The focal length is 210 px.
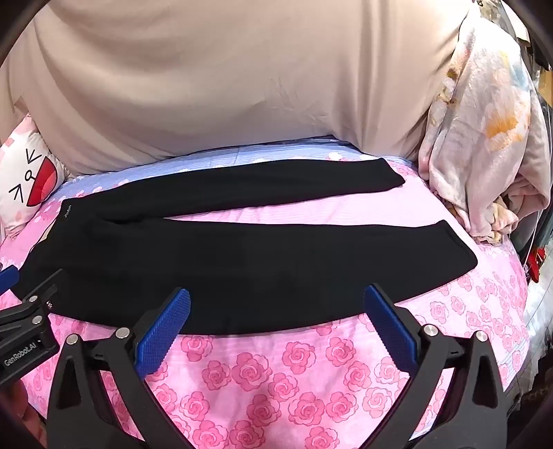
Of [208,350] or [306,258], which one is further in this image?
[306,258]

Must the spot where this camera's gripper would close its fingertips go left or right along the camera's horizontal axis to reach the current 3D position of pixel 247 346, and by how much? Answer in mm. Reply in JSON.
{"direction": "left", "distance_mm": 29}

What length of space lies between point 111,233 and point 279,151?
446mm

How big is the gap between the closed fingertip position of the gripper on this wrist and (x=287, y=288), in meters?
0.114

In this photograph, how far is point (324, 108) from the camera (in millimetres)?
451

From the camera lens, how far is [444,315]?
0.196 m

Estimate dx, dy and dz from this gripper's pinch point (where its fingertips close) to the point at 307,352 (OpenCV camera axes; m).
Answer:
(0.030, 0.090, 0.054)

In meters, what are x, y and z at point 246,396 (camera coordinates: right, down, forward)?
(-0.027, 0.155, 0.145)

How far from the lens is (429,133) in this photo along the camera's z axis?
15.77 inches

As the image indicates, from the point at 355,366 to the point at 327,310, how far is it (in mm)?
72

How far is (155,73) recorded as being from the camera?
31.5cm

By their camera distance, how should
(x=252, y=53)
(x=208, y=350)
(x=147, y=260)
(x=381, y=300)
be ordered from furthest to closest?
(x=252, y=53)
(x=147, y=260)
(x=208, y=350)
(x=381, y=300)

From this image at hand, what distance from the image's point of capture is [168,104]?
0.373 m

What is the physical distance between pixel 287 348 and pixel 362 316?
9.2 cm

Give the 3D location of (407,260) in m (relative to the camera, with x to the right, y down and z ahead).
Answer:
(0.187, 0.051, 0.262)

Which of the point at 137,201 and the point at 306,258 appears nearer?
the point at 306,258

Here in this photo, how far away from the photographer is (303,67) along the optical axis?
36.5cm

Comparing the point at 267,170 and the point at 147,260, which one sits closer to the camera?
the point at 147,260

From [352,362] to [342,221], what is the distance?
227 mm

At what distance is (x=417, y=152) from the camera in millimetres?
509

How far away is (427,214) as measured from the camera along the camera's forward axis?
0.356 meters

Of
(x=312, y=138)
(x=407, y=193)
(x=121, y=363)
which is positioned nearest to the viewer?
(x=121, y=363)

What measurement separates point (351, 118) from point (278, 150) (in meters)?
0.215

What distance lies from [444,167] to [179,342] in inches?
23.78

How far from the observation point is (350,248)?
28.4 centimetres

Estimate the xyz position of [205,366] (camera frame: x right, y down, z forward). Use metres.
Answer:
(-0.069, 0.138, 0.166)

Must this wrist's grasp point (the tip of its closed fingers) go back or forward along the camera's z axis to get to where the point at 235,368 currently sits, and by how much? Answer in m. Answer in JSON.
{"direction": "forward", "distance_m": 0.039}
